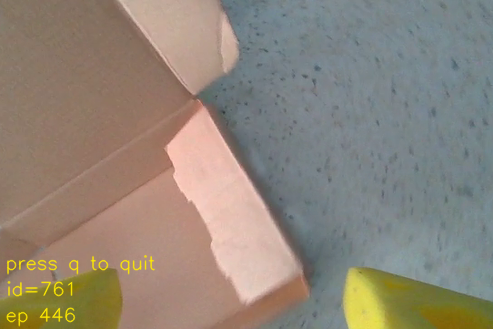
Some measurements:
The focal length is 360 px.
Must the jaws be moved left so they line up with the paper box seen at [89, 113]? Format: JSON {"answer": true}
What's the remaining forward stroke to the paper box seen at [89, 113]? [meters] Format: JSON {"answer_m": 0.098}
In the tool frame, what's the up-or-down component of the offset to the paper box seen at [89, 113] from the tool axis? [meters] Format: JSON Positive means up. {"up_m": 0.012}
